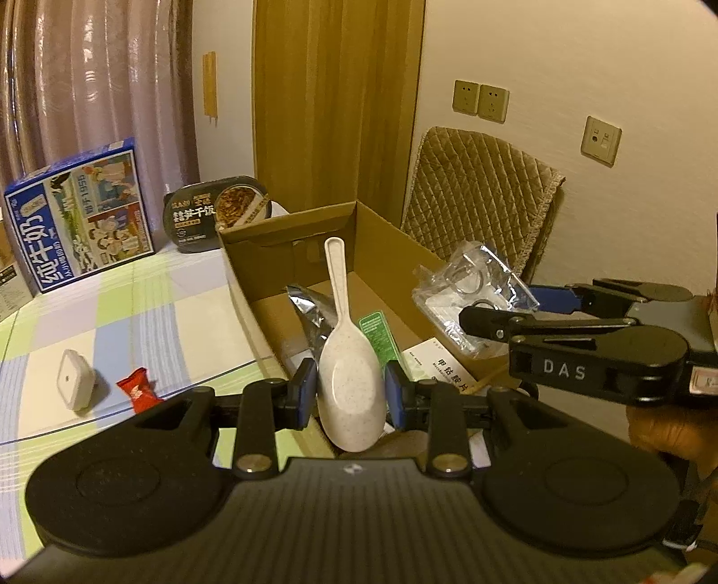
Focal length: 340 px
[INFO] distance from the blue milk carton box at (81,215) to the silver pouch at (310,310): 477 mm
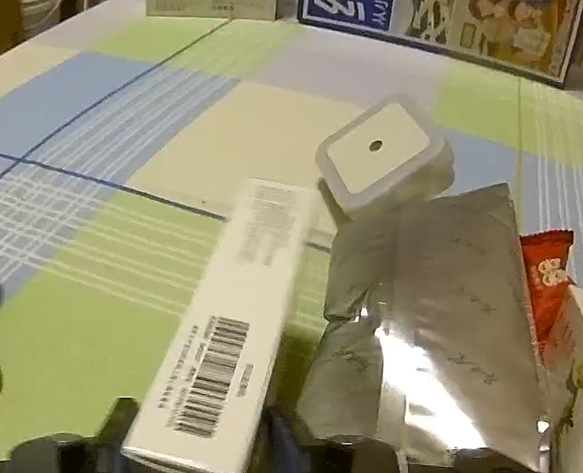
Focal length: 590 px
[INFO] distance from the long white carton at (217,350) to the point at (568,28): 526 mm
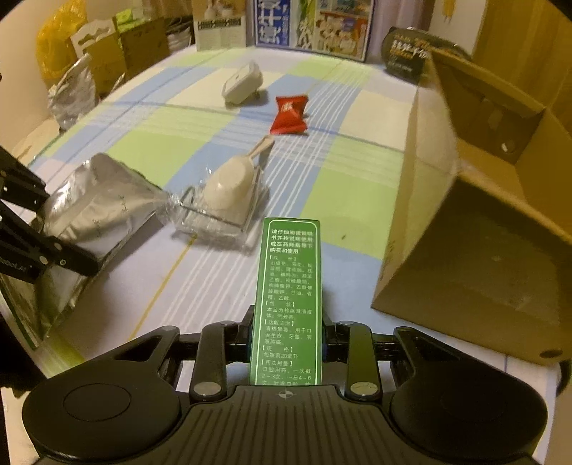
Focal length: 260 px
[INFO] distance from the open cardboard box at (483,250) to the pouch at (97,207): 255 mm
